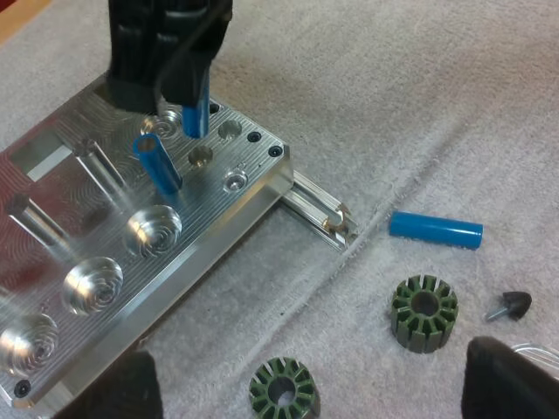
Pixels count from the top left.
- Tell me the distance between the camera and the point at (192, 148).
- About 398 mm.
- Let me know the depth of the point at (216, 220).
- About 364 mm.
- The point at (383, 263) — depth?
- About 394 mm.
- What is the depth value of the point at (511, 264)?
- About 382 mm.
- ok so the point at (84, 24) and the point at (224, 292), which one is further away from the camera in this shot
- The point at (84, 24).
